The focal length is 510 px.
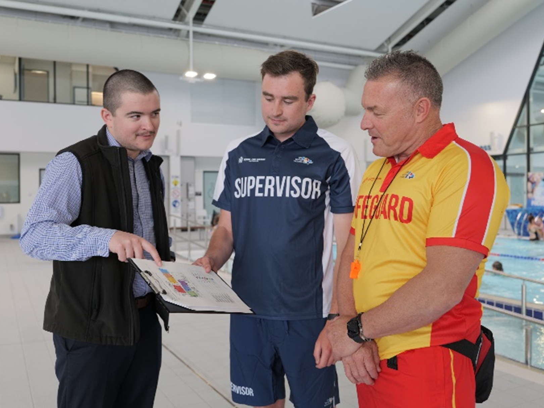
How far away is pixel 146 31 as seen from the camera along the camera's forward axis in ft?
49.8

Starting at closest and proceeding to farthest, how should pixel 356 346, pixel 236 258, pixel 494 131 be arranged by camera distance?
pixel 356 346, pixel 236 258, pixel 494 131

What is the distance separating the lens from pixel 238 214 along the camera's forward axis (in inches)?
85.2

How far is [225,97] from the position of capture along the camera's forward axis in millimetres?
18739

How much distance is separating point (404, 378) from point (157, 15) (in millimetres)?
13809

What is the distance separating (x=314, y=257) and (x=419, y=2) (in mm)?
14300

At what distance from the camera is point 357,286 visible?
5.41ft

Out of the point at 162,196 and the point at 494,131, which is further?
the point at 494,131

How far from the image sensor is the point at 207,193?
18.8 meters

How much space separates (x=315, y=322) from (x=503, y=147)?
55.1 feet

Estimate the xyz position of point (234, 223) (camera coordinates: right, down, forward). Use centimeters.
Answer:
(-17, 8, 221)

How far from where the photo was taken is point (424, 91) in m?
1.49

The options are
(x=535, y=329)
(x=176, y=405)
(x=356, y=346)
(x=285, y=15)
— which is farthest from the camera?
(x=285, y=15)

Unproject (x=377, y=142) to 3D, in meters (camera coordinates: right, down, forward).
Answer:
(0.33, -0.19, 1.59)

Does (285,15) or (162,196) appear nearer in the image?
(162,196)

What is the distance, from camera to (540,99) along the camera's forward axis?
15.9 meters

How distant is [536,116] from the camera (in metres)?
16.0

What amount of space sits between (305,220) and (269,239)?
0.53 ft

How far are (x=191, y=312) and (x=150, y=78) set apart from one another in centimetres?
1663

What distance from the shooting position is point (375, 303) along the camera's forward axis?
61.4 inches

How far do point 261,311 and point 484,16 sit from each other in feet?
51.2

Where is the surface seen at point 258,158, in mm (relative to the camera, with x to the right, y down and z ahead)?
(-55, -190, 2127)

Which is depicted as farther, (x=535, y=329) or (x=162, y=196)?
(x=535, y=329)
